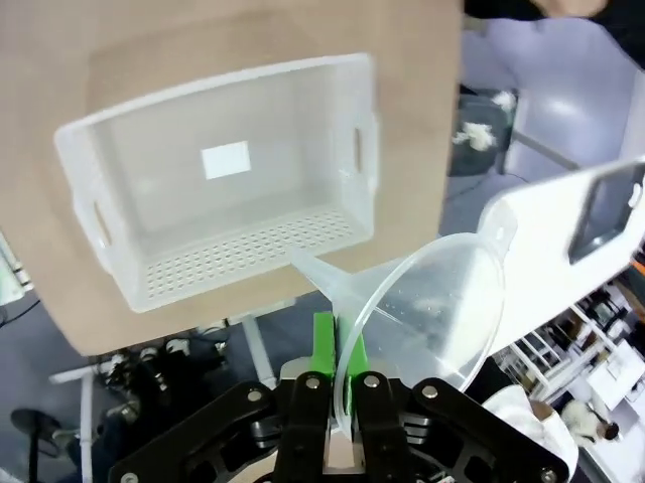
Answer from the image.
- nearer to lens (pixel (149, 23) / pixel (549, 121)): pixel (149, 23)
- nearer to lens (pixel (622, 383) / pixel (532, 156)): pixel (532, 156)
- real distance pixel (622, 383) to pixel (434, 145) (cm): 328.9
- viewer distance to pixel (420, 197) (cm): 52.1
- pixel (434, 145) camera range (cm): 47.7
